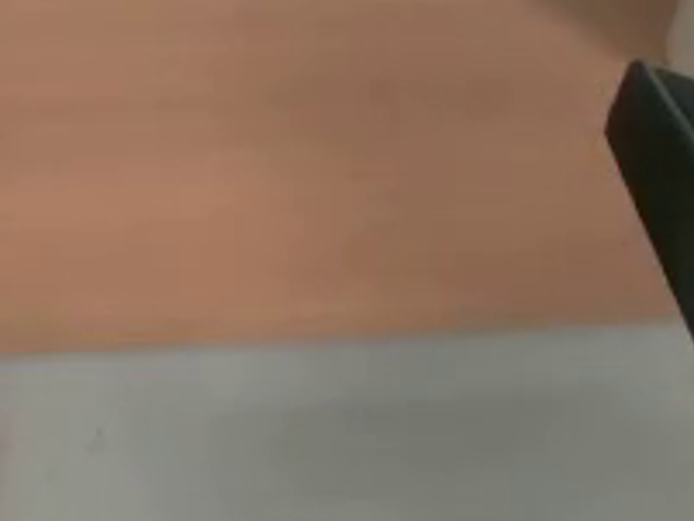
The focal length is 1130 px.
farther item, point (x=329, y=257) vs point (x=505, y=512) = Point (x=505, y=512)
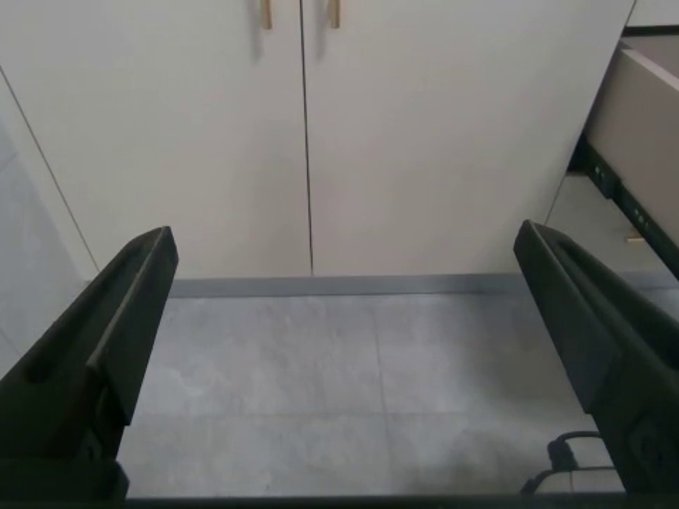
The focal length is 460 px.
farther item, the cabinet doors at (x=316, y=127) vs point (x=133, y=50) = The cabinet doors at (x=316, y=127)
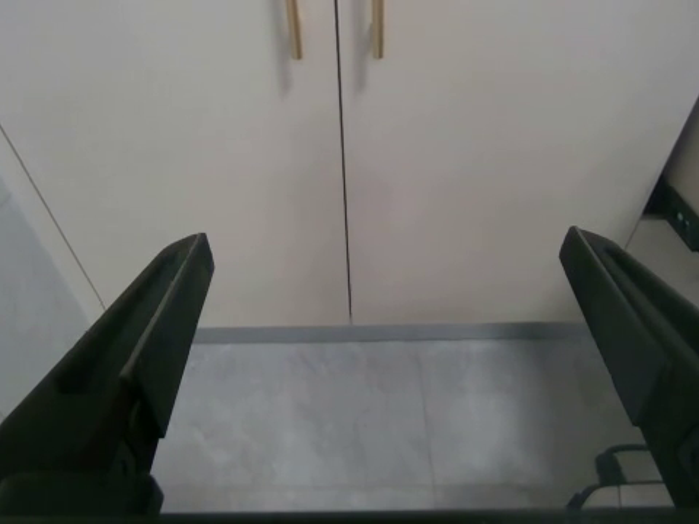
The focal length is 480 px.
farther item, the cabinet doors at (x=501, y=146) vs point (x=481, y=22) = The cabinet doors at (x=501, y=146)
